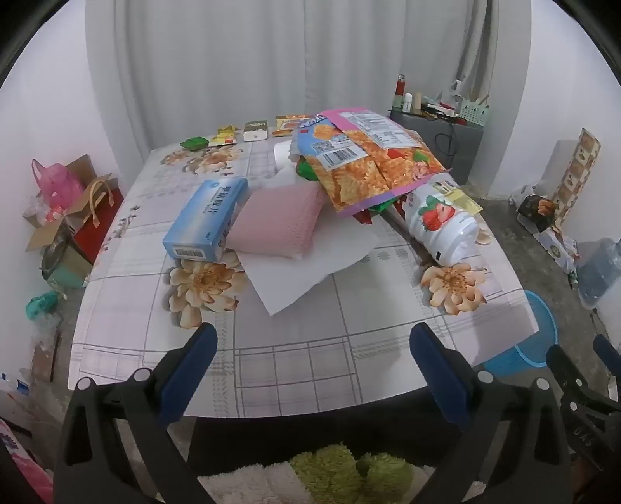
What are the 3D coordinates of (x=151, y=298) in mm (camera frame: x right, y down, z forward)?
(-177, 41, 222)

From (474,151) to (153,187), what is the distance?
1516 millimetres

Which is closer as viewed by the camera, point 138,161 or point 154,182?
point 154,182

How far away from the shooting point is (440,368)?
0.237 feet

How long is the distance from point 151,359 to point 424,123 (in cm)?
126.5

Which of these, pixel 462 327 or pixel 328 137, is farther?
pixel 328 137

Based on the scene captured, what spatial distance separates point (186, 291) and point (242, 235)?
8.6 centimetres

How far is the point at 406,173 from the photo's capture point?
226 mm

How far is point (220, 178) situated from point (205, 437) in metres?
0.380

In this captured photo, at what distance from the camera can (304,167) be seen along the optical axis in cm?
27.7

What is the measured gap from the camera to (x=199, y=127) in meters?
0.947

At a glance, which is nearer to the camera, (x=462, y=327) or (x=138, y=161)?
(x=462, y=327)

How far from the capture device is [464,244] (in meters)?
0.223

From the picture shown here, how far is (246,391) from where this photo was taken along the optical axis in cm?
16.8

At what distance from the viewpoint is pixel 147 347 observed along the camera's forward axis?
0.608 feet

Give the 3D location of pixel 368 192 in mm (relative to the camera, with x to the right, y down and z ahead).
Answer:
(56, -67, 220)

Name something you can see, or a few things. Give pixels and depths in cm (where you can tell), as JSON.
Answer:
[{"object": "big orange snack bag", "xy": [369, 163], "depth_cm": 23.1}, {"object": "pink pack", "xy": [278, 223]}, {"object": "blue box", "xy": [206, 219], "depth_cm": 25.8}, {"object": "flowered table", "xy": [295, 361], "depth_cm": 18.6}, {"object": "white strawberry bottle", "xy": [443, 223], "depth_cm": 21.5}]

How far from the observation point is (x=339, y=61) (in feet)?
2.556
